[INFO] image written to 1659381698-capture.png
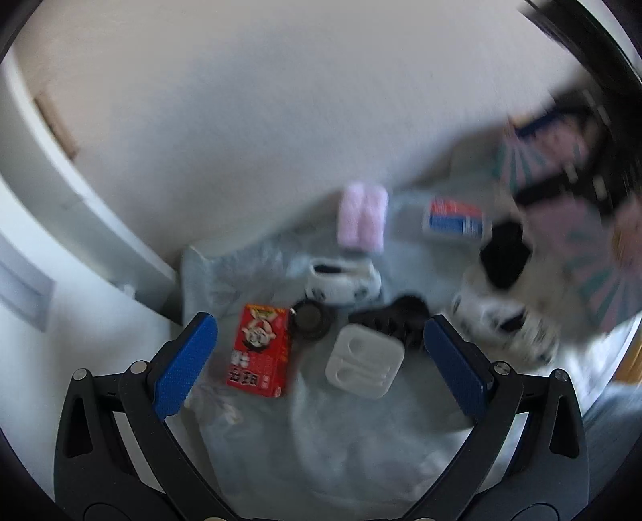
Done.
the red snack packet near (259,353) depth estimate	8.8 inches.
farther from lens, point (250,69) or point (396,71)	Point (396,71).
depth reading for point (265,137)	8.2 inches.
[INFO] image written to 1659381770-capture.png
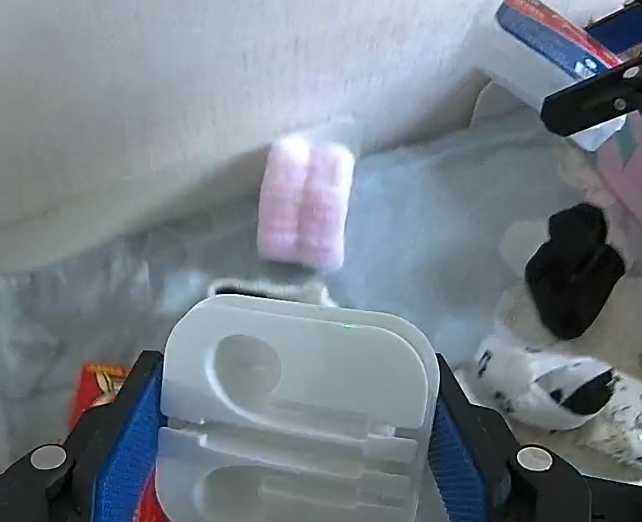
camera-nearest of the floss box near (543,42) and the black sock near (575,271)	The floss box.
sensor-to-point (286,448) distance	4.1 inches.
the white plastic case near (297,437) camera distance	4.0 inches.
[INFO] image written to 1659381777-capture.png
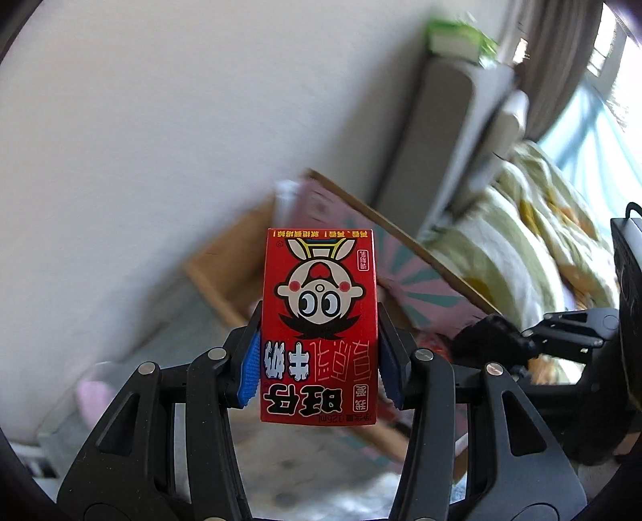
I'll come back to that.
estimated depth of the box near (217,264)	10.0 inches.
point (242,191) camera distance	10.2 inches.
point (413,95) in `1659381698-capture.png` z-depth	8.0 inches.
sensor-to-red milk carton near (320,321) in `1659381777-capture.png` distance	3.9 inches.
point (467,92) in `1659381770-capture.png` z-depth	13.2 inches.
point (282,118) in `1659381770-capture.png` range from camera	11.7 inches.
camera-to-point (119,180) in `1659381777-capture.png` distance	5.3 inches.
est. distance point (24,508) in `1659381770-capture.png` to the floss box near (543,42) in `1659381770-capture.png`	10.0 inches.
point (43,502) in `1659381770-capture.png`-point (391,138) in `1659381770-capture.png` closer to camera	Point (43,502) in `1659381770-capture.png`.
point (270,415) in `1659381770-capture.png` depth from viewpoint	4.1 inches.
